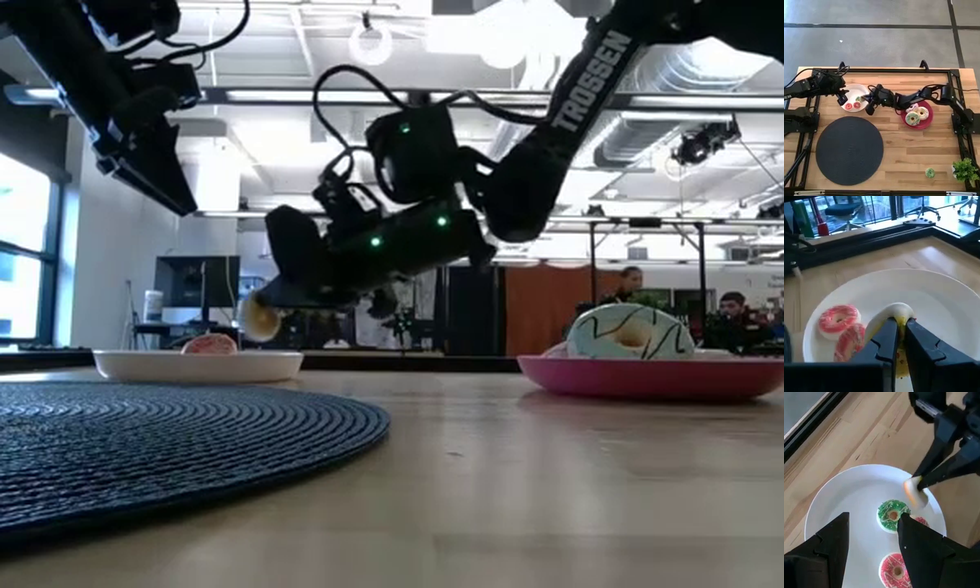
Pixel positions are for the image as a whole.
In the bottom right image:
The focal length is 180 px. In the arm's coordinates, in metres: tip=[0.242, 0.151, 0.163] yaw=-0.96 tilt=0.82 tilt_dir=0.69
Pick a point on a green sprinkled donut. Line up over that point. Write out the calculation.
Green sprinkled donut: pixel (892, 514)
Spot straight below the gripper: (878, 555)
Error right in the image ≈ 0.024 m
Error up in the image ≈ 0.057 m
Image right, in the arm's axes = (cos(yaw), sin(yaw)) = (cos(-0.96), sin(-0.96)) = (0.574, -0.819)
Image up, in the arm's axes = (-sin(yaw), cos(yaw)) = (0.819, 0.574)
Move = error right × image right + error up × image up = 0.024 × (0.574, -0.819) + 0.057 × (0.819, 0.574) = (0.060, 0.013) m
Goal = tip + move = (0.242, 0.151) + (0.060, 0.013) = (0.302, 0.164) m
Length of the move = √(0.060² + 0.013²) = 0.061 m
Lined up already (within 0.02 m)? 0.061 ≥ 0.02, so no
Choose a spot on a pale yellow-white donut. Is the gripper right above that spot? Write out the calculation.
Pale yellow-white donut: pixel (914, 494)
Spot straight below the gripper: (878, 555)
Error right in the image ≈ 0.046 m
Error up in the image ≈ 0.059 m
Image right, in the arm's axes = (cos(yaw), sin(yaw)) = (cos(-0.96), sin(-0.96)) = (0.574, -0.819)
Image up, in the arm's axes = (-sin(yaw), cos(yaw)) = (0.819, 0.574)
Move = error right × image right + error up × image up = 0.046 × (0.574, -0.819) + 0.059 × (0.819, 0.574) = (0.075, -0.004) m
Goal = tip + move = (0.242, 0.151) + (0.075, -0.004) = (0.317, 0.147) m
Length of the move = √(0.075² + (-0.004)²) = 0.075 m
Lined up (within 0.02 m)? 0.075 ≥ 0.02, so no
